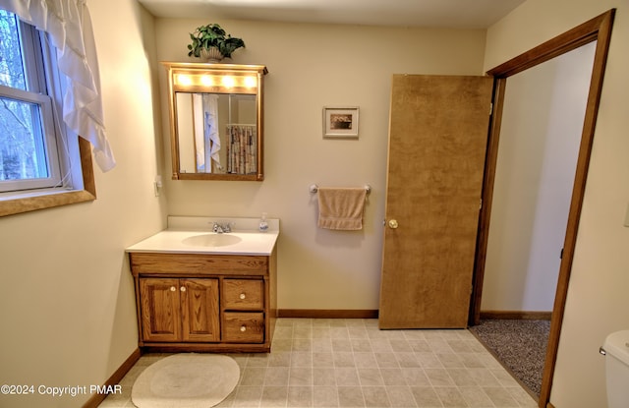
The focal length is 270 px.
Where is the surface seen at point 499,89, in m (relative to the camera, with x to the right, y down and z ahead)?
(1.47, -0.91, 2.15)

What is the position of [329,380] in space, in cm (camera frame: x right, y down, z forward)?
(10, 116, 178)

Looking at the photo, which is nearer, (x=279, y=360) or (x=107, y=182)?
(x=107, y=182)

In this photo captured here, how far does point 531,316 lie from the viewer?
8.34ft

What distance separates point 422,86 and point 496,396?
2.16 m

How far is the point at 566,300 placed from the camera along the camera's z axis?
1.48 metres

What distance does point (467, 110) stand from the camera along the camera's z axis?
211 cm

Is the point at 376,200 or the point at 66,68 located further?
the point at 376,200

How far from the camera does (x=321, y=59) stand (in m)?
2.20

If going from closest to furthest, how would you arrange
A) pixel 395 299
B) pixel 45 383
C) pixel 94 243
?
1. pixel 45 383
2. pixel 94 243
3. pixel 395 299

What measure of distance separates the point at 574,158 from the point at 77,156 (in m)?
3.59

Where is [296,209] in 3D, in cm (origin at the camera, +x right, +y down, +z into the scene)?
(-16, 5, 237)

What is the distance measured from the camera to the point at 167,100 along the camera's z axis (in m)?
2.21

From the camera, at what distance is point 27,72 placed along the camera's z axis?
49.3 inches

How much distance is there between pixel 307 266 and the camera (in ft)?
8.05

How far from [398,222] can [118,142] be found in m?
2.07

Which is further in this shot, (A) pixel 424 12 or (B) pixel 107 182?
(A) pixel 424 12

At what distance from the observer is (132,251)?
181 centimetres

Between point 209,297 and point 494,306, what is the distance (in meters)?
2.53

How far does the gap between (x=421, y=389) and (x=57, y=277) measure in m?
2.11

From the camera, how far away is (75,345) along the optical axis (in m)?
1.39

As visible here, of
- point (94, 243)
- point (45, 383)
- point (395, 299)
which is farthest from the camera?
point (395, 299)

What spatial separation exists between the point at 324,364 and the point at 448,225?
145 cm
